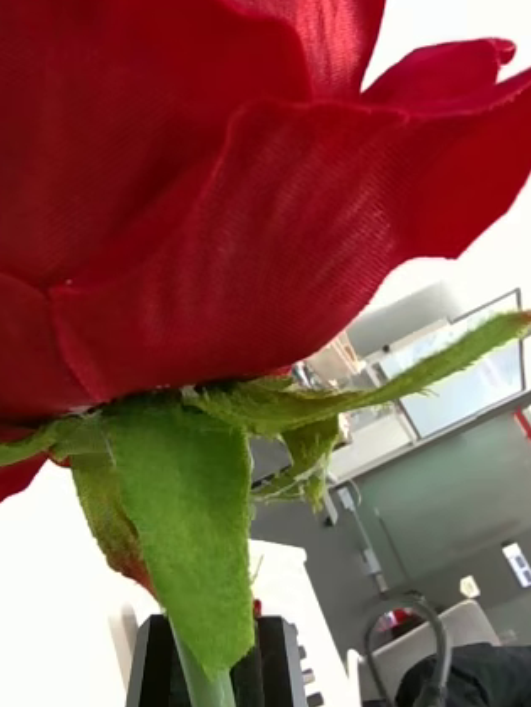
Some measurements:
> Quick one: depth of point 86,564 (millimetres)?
Approximately 602 millimetres.
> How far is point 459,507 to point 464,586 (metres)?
Around 0.581 metres, point to point.
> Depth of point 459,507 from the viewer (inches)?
About 212.5 inches.
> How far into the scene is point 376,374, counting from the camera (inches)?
158.9 inches.
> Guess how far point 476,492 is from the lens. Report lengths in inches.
212.2 inches.
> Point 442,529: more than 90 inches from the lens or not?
yes
